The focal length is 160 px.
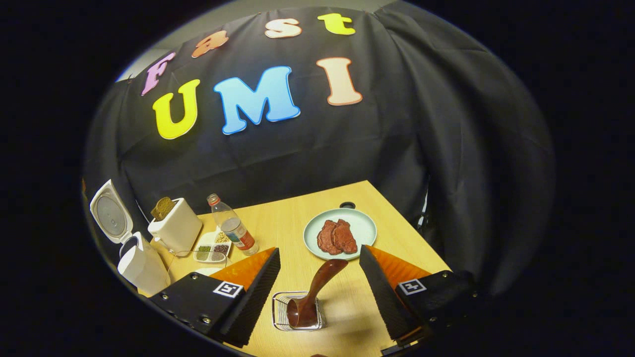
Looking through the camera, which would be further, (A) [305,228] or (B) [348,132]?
(B) [348,132]

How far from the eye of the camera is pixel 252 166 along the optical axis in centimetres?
68.5

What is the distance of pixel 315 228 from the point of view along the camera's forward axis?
1.504 ft

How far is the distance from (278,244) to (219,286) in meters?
0.41

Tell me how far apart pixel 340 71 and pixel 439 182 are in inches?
30.50

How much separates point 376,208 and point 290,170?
0.42m

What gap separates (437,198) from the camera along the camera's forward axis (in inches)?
25.93

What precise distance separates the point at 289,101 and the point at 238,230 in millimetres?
606

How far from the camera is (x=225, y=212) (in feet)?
1.12

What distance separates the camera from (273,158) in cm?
69.2

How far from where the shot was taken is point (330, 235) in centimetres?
40.8

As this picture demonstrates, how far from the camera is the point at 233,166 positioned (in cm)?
66.7

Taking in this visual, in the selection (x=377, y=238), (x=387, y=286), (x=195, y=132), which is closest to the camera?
(x=387, y=286)

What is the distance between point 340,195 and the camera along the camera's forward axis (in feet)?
2.06

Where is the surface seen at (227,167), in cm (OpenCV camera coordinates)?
(-42.9, -7.6, 66.2)

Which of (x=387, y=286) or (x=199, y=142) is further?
(x=199, y=142)

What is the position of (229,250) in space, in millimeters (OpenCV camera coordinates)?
(-291, 253, 419)

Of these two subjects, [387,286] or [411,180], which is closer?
[387,286]

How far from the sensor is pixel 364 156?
0.76 meters

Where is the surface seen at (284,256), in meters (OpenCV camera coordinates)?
(-0.093, 0.229, 0.386)

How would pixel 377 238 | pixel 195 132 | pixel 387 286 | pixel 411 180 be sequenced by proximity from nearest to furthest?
pixel 387 286 → pixel 377 238 → pixel 195 132 → pixel 411 180

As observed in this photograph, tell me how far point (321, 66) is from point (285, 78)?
18.5 cm

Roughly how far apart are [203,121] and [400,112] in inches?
38.75
